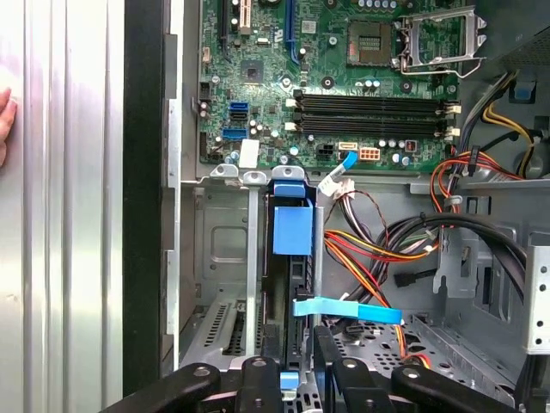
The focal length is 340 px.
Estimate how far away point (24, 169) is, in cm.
34.0
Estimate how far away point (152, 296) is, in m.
0.171
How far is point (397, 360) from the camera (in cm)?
26.5
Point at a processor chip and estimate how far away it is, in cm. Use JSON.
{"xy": [369, 38], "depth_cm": 32.6}
